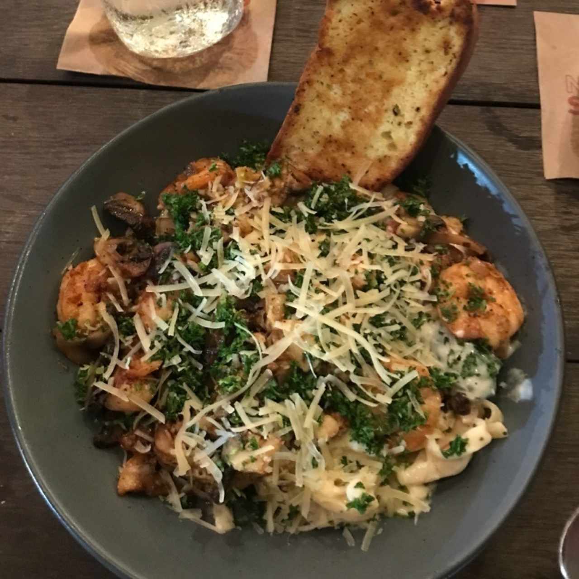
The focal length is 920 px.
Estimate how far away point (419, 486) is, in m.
0.422
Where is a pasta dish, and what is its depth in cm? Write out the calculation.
Pixel: (287, 345)
Endpoints: (61, 321), (498, 370)
Apparent size = √((498 − 61)² + (370 − 321)²) = 440 px
Actual size ≈ 20.7 cm
Distance = focal length × actual size / apparent size = 920 × 20.7 / 440 = 43.3 cm
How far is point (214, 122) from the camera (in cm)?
49.6
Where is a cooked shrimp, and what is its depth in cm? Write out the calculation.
Pixel: (478, 303)
Endpoints: (444, 269), (510, 336)
Apparent size = √((510 − 444)² + (336 − 269)²) = 94 px
Actual size ≈ 4.5 cm
Distance = focal length × actual size / apparent size = 920 × 4.5 / 94 = 44.0 cm
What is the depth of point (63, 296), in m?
0.447
